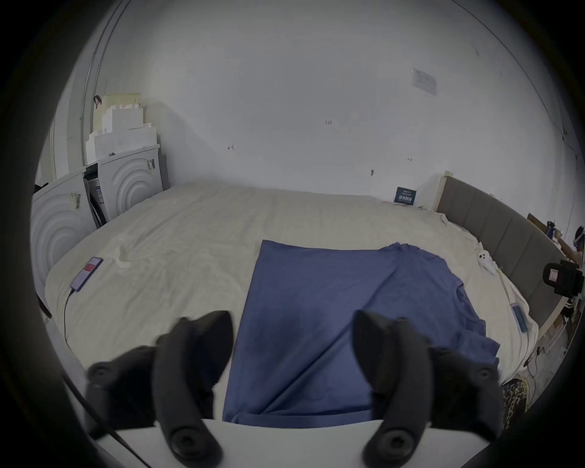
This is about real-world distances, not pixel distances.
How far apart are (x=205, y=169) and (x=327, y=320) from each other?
1288mm

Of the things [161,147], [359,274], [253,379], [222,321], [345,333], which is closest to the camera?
[222,321]

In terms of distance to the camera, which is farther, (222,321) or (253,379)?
(253,379)

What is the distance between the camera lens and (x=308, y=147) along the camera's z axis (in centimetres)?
102.1

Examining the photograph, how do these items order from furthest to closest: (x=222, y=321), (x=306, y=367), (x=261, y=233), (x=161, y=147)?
1. (x=161, y=147)
2. (x=261, y=233)
3. (x=306, y=367)
4. (x=222, y=321)

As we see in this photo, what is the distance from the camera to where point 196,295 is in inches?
13.28

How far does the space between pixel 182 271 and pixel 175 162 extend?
1210mm

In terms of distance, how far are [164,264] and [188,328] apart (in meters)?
0.45

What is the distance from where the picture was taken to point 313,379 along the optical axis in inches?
8.48

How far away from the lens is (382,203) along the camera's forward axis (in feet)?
3.26

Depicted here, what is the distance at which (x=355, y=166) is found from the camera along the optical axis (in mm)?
1052

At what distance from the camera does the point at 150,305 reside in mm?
281

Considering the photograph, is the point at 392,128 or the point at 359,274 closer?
the point at 359,274

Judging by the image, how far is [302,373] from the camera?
0.23 meters

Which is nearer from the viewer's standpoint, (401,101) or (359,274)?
(359,274)

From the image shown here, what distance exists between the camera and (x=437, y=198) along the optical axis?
101.4cm

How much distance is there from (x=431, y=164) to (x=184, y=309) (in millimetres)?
1580

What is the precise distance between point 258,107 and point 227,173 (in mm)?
520

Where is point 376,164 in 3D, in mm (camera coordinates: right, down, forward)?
(564, -473, 1027)

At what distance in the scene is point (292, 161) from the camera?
3.523 feet

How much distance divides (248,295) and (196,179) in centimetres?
120.0

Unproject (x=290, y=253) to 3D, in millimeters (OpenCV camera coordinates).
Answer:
(-7, 56, 493)

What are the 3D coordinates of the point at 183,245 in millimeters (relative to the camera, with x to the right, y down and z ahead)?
(-350, 35, 480)
